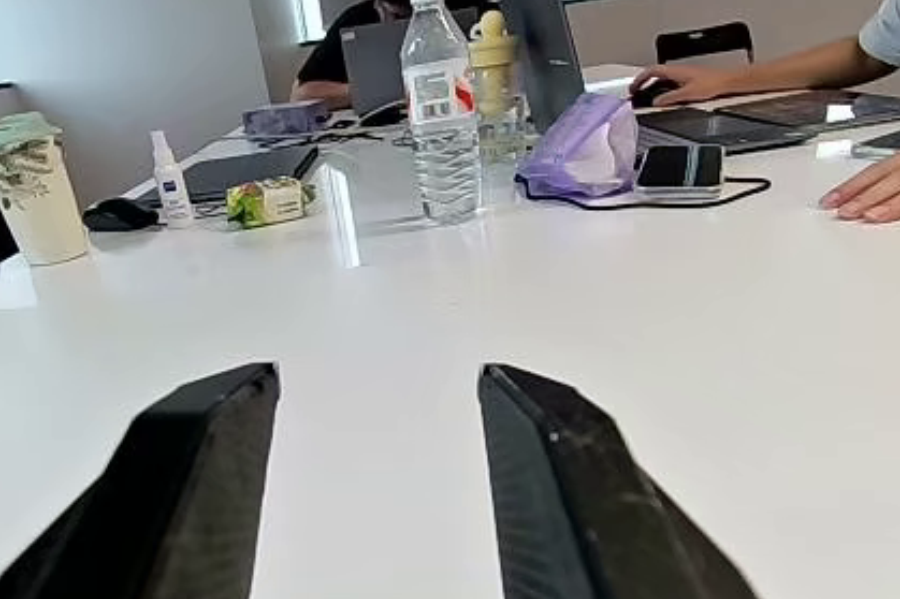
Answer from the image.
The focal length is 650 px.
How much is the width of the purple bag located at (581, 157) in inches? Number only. 3.9
